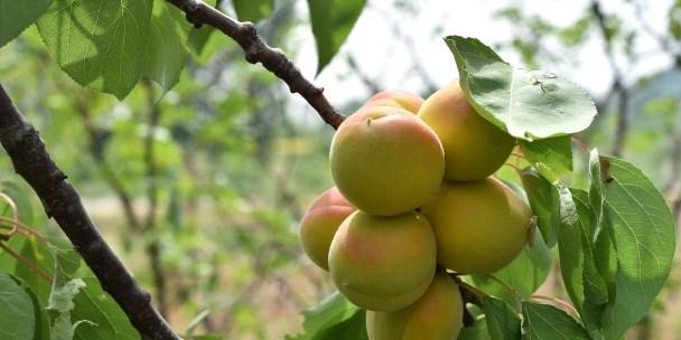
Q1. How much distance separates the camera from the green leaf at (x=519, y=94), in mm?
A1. about 439 millimetres

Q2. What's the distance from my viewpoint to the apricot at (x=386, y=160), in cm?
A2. about 45.7 centimetres

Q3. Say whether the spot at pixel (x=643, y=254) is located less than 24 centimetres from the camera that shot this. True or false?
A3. false

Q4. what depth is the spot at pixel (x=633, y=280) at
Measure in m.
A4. about 0.474 metres

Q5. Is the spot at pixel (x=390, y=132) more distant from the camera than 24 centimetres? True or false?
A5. true

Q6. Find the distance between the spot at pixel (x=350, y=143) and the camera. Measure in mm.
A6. about 460 millimetres

